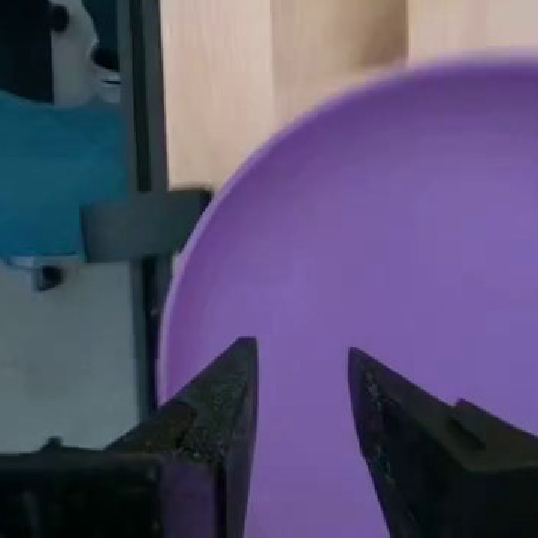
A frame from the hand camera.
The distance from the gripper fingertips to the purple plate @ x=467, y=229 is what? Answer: roughly 3.7 inches
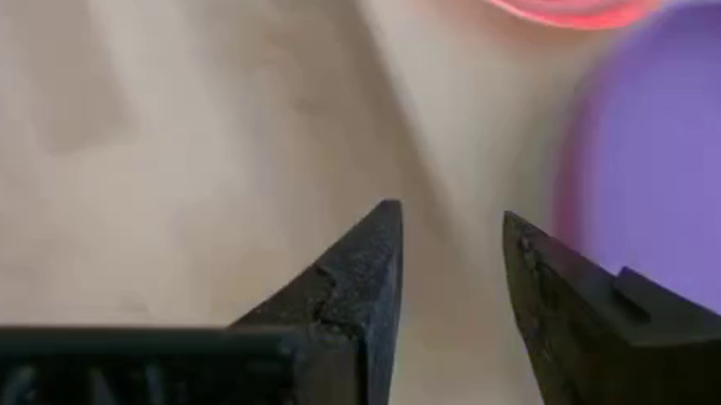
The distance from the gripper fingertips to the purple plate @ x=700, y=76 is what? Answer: roughly 6.7 inches
